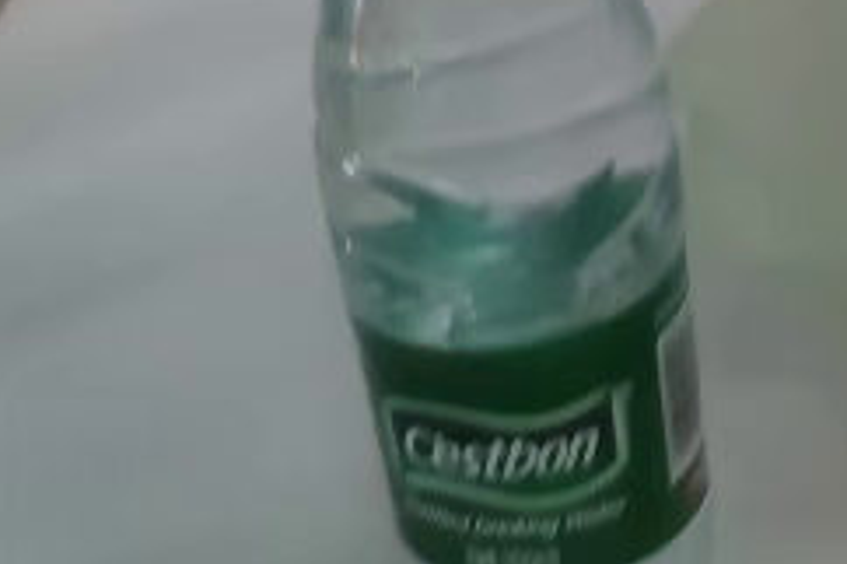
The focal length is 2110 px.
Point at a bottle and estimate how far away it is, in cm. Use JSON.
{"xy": [502, 201], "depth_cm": 33.7}
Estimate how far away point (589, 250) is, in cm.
34.2
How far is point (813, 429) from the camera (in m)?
0.45
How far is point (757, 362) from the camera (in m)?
0.47
